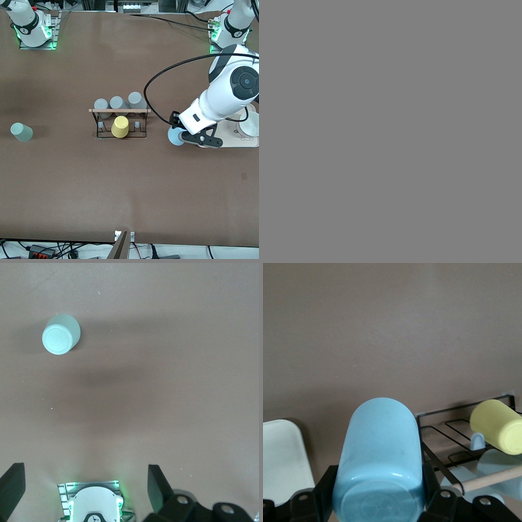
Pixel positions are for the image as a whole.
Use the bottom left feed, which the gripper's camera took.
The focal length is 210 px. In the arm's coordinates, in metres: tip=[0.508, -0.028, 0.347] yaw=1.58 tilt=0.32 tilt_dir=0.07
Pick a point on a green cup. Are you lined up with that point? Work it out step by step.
Green cup: at (60, 334)
Where the gripper would land: (92, 354)
Gap right in the image: about -0.056 m
Gap up in the image: about 0.061 m
Image right, in the arm's axes = (cos(yaw), sin(yaw)) = (cos(1.58), sin(1.58)) = (-0.009, 1.000)
Image up, in the arm's axes = (-sin(yaw), cos(yaw)) = (-1.000, -0.009)
Move = gap right * image right + gap up * image up = -0.056 * (-0.009, 1.000) + 0.061 * (-1.000, -0.009) = (-0.060, -0.057) m
Goal = tip + move = (0.508, -0.028) + (-0.060, -0.057) = (0.448, -0.085) m
Distance to move = sqrt((-0.060)^2 + (-0.057)^2) = 0.083 m
Lined up (within 0.02 m)? 0.083 >= 0.02, so no
